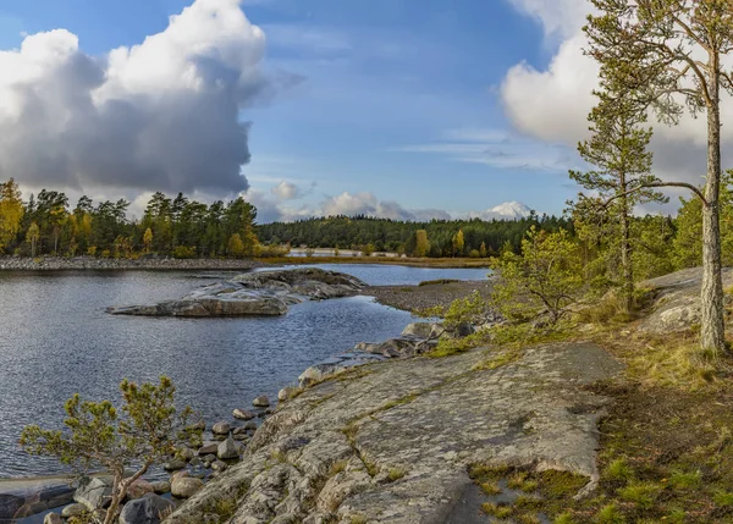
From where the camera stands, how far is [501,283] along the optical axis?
2089cm

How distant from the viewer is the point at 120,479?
44.4ft

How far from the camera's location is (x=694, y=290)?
17547mm

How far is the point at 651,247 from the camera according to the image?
22.7m

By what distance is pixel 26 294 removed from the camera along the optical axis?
65.0 m

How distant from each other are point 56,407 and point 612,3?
27.6 metres

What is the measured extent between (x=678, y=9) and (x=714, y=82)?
2.06 meters

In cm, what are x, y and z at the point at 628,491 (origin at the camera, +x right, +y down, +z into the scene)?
(404, 354, 752)

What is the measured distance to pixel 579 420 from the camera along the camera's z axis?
33.1ft

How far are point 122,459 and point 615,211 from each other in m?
20.8

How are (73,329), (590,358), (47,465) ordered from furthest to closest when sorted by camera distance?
(73,329), (47,465), (590,358)

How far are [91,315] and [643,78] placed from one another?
5326cm

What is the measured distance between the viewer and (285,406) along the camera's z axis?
16.9 meters

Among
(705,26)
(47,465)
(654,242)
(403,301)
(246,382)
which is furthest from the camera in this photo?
(403,301)

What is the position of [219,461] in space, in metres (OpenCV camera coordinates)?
(-5.35, 7.24, 17.73)

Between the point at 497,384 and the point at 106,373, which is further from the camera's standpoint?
the point at 106,373

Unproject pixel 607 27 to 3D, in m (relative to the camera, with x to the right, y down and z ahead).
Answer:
(6.45, -6.27, 13.03)

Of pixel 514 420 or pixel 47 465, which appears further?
pixel 47 465

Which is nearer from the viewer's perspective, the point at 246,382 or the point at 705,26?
the point at 705,26

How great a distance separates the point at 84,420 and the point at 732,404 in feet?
50.6

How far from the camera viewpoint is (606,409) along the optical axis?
10.6 meters

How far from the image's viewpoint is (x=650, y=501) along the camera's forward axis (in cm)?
732

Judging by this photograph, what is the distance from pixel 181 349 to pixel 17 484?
2128cm
